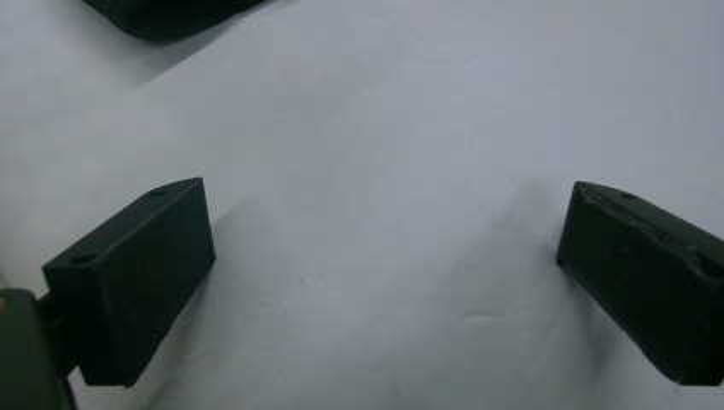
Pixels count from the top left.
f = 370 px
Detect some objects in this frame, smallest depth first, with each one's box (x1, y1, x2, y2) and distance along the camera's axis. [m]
- black object: [0, 178, 215, 410]; 0.063 m
- black object: [557, 183, 724, 386]; 0.068 m

